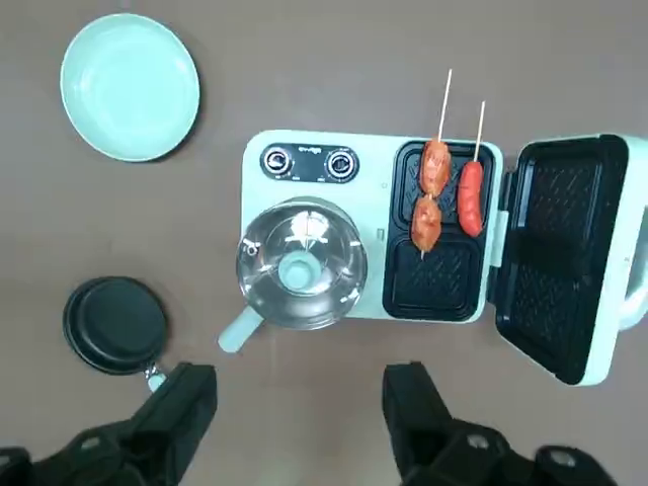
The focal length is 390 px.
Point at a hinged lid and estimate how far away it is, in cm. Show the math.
Position in the image: (567, 268)
Edge pixels: (553, 373), (581, 137)
Apparent size = sqrt((581 - 553)**2 + (373 - 137)**2) = 238 px
True size ~ 25.6 cm
Distance from the camera = focal length * true size / apparent size = 390 * 25.6 / 238 = 41.9 cm
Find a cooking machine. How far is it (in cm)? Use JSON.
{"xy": [375, 233], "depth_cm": 55.2}
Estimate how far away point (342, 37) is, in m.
0.556
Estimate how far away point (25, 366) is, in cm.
65.8
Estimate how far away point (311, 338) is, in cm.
63.9
